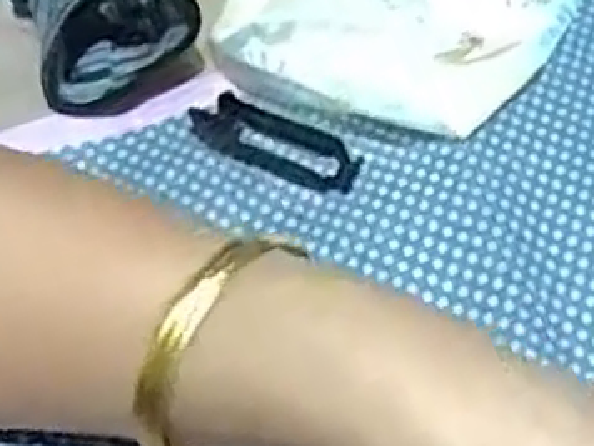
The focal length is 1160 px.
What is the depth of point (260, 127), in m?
0.363
